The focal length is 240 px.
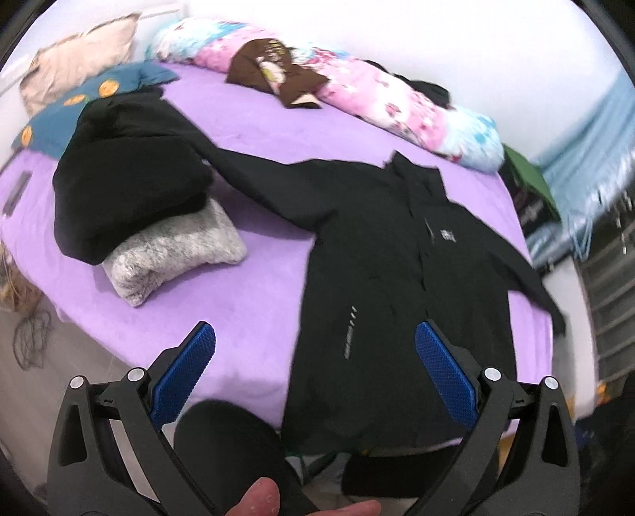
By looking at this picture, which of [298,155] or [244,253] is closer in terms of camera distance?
[244,253]

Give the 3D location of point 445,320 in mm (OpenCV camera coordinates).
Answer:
(294, 138, 475)

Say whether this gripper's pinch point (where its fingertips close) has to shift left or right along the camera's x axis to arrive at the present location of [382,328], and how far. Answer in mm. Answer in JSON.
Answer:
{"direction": "right", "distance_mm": 130}

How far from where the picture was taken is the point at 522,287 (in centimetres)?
56.6

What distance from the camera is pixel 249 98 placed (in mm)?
774

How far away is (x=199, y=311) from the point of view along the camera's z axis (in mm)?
383

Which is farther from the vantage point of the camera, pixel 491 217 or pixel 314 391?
pixel 491 217

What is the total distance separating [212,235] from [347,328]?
0.281 m

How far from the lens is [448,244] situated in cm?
61.0

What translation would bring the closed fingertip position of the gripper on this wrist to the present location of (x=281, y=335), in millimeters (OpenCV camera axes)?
(-52, 97, 269)

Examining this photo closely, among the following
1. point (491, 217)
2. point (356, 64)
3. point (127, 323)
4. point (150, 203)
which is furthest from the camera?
point (356, 64)

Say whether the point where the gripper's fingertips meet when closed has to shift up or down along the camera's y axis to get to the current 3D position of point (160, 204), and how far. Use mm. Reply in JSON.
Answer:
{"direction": "up", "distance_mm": 102}

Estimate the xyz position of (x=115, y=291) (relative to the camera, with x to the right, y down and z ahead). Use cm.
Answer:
(-36.9, 6.2, 34.5)

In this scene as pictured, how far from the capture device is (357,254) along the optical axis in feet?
1.642

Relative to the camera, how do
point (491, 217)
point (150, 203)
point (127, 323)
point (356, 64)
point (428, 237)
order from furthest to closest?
point (356, 64) > point (491, 217) > point (428, 237) > point (127, 323) > point (150, 203)

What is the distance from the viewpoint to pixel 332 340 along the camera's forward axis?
40.4 cm

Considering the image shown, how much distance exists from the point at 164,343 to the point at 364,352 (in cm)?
35.0

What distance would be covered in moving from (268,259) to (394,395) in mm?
348

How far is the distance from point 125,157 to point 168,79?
87.3cm

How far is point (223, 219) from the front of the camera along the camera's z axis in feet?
1.345

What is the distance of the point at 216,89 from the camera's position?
761 millimetres

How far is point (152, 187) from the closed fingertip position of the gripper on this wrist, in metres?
0.255

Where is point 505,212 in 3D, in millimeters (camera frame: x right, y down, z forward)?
(831, -196, 805)

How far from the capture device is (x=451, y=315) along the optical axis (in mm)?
488

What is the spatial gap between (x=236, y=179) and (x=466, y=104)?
1.422 m

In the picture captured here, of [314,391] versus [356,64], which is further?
[356,64]

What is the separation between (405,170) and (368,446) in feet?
2.394
